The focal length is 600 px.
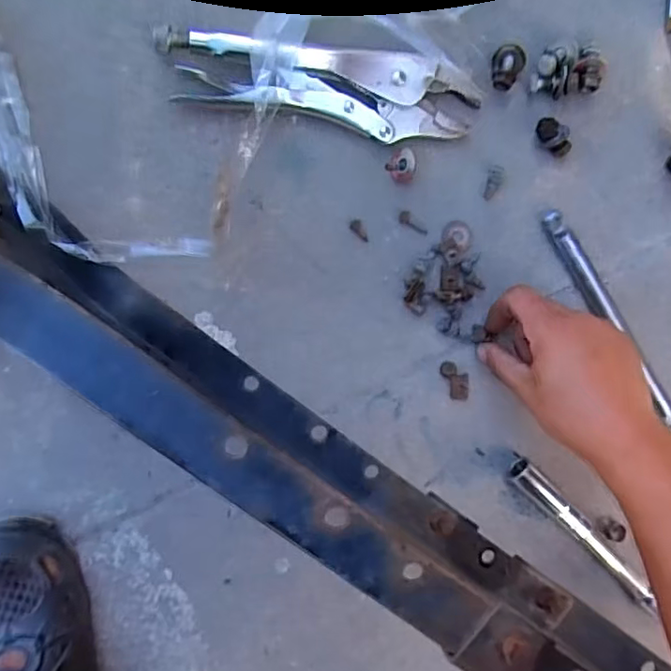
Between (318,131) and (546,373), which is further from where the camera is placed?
(318,131)

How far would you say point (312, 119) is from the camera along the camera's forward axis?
432mm

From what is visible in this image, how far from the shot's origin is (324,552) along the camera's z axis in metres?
0.28

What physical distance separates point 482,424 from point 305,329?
160 millimetres

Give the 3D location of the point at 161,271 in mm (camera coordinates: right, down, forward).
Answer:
(-126, -46, 434)

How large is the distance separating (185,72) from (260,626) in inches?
16.73

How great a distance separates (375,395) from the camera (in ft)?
1.52

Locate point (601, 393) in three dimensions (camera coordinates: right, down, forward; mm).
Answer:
(162, 35, 367)

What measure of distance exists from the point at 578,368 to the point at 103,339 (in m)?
0.28

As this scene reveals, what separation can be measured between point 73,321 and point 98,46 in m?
0.25

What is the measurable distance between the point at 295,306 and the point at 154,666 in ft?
1.02

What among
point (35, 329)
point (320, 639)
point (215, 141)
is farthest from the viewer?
point (320, 639)

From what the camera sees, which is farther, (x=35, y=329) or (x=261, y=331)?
(x=261, y=331)

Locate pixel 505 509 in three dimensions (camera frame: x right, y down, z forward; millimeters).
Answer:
(138, 141, 486)

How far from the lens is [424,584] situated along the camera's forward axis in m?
0.29

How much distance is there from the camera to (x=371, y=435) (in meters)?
0.47

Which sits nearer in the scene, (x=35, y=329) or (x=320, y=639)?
(x=35, y=329)

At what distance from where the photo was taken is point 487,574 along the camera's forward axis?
0.44 metres

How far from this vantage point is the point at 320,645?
0.50m

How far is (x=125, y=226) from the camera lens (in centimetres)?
43.2

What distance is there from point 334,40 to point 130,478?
35.0 cm

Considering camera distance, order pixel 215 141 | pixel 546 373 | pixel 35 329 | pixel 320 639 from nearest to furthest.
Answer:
pixel 35 329, pixel 546 373, pixel 215 141, pixel 320 639

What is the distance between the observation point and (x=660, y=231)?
459 mm
